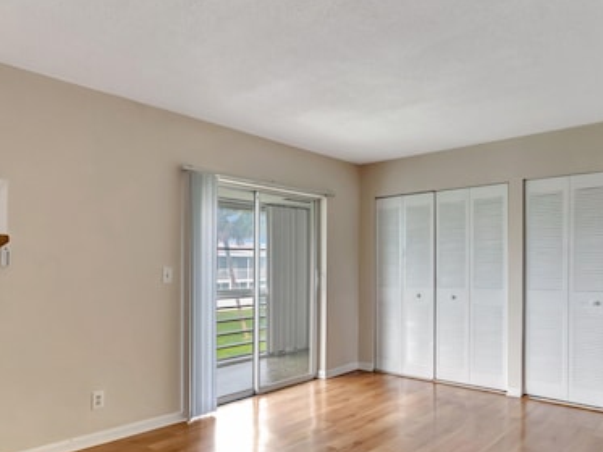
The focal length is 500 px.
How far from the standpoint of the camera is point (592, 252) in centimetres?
422

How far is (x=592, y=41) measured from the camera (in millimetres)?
2748

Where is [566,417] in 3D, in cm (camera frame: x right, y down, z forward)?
(218, 158, 391)

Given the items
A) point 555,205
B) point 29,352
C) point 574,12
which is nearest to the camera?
point 574,12

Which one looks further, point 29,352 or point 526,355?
point 526,355

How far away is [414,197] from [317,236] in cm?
115

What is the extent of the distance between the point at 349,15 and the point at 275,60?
66 centimetres

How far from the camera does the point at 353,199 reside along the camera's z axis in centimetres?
589

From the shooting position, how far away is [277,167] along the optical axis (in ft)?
16.1

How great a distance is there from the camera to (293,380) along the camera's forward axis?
509 cm

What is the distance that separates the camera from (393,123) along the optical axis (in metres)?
4.28

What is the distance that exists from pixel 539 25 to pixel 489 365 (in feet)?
10.9

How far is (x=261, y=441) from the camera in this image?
3.40m

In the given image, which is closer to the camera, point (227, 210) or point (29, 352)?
point (29, 352)

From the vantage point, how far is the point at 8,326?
303cm

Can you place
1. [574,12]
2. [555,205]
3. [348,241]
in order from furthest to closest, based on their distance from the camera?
1. [348,241]
2. [555,205]
3. [574,12]

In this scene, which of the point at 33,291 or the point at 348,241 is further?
the point at 348,241

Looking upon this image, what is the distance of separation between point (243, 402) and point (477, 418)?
2.04 metres

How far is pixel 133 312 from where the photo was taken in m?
3.66

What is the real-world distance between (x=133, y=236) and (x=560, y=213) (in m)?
3.64

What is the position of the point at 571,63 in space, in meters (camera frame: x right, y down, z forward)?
(1.61, -0.96, 3.04)

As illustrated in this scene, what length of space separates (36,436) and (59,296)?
903mm

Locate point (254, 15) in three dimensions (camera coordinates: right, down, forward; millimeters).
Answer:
(-225, -1008, 2518)
